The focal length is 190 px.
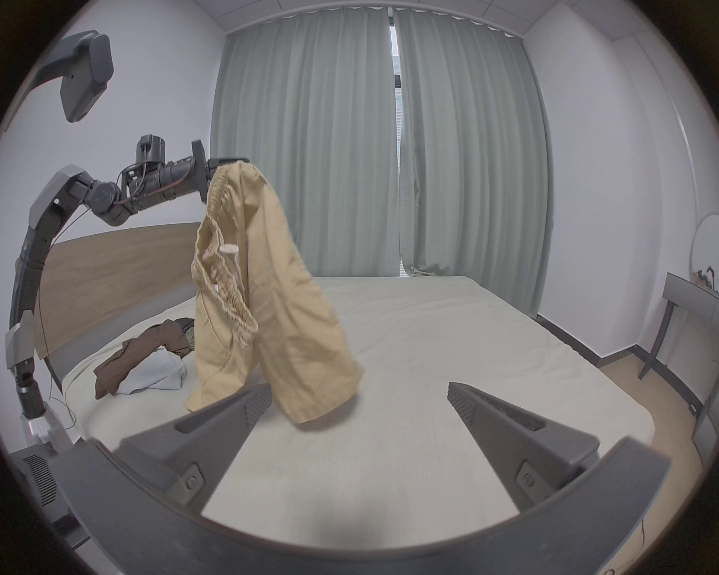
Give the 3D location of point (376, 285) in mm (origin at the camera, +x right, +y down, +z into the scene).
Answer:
(113, -19, 1245)

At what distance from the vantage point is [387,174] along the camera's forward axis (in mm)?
1236

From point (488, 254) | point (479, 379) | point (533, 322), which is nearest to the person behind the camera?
point (479, 379)

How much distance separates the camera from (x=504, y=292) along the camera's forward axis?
1392 millimetres

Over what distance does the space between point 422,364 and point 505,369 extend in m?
0.244

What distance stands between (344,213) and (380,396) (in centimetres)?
122.7

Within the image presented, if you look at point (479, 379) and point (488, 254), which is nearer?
point (479, 379)

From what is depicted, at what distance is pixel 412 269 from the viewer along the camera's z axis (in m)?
1.457

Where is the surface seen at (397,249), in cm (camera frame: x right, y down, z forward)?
(28.0, -28.5, 141.3)

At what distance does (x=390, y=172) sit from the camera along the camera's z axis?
1.229 m

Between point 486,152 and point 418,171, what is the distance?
1.890ft

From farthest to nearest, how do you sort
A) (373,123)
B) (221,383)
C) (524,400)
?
(373,123)
(524,400)
(221,383)

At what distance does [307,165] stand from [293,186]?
195mm

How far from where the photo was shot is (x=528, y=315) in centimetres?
143.1

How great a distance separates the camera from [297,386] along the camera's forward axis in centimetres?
29.7

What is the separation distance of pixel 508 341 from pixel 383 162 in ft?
4.256

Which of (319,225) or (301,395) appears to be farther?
(319,225)

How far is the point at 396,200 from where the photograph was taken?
4.224 feet

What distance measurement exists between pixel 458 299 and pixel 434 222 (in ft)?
2.027

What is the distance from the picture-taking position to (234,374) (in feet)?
0.853

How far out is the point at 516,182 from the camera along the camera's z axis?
3.659 feet

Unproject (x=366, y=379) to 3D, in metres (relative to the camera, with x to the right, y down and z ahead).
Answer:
(0.017, 0.229, 0.458)

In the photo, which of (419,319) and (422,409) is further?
(419,319)
